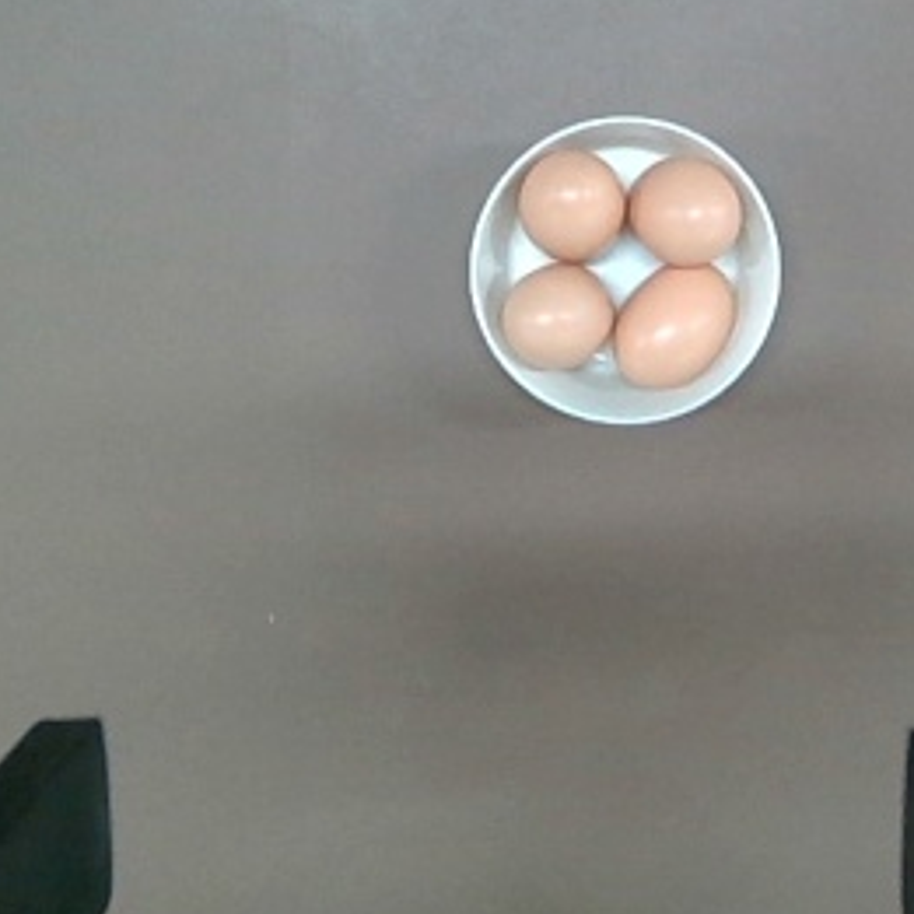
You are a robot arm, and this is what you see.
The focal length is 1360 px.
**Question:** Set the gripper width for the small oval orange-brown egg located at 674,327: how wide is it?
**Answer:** 44 millimetres

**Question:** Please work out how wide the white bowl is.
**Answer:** 121 millimetres

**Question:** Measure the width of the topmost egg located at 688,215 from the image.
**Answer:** 42 millimetres

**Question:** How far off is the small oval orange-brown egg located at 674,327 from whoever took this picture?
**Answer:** 524 millimetres

